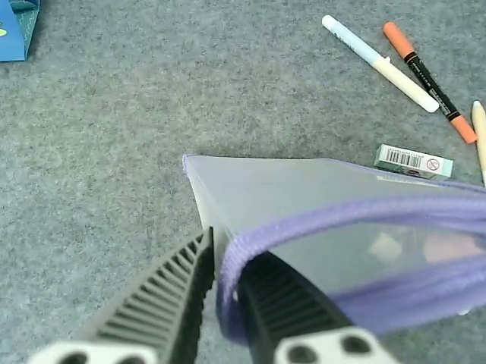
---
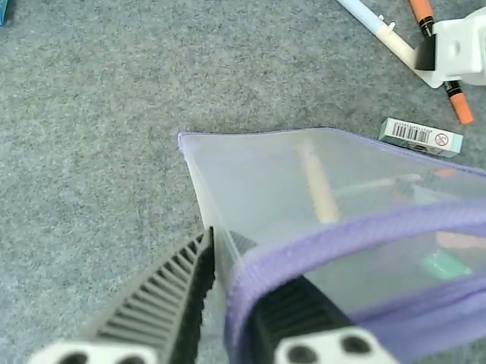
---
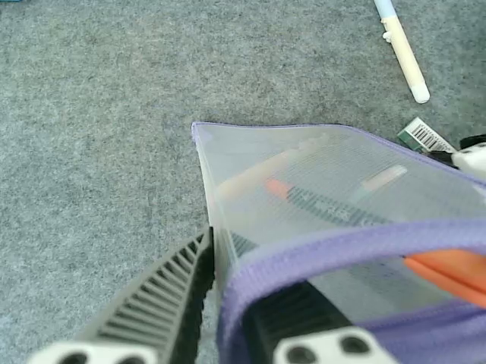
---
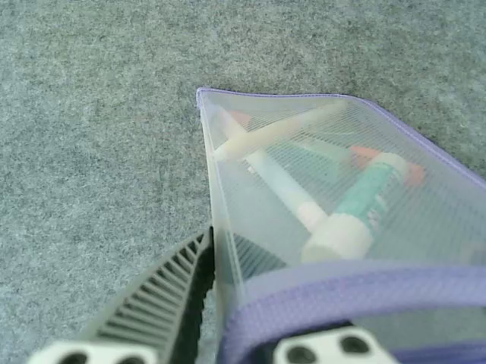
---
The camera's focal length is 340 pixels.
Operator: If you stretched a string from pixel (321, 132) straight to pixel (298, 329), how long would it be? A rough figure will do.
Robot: 8 in
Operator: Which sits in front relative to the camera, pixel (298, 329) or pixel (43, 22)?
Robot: pixel (298, 329)
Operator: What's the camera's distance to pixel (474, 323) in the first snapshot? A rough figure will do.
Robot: 10 in
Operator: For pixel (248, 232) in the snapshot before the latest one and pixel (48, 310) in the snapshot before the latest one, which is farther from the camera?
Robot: pixel (48, 310) in the snapshot before the latest one
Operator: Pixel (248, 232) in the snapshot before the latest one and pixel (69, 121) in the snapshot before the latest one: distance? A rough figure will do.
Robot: 10 in
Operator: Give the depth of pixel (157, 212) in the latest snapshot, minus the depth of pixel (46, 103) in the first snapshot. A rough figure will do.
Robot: -3 in
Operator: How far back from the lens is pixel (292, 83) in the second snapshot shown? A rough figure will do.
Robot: 12 in
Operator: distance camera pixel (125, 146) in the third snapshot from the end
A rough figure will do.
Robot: 12 in
